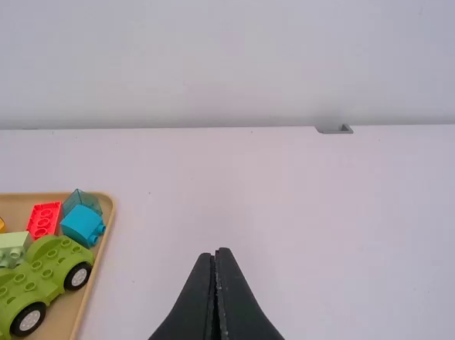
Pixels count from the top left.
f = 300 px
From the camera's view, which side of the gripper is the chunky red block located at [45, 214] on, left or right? left
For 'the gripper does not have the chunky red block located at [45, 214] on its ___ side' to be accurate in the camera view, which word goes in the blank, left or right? right
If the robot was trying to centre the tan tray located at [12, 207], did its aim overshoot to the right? yes
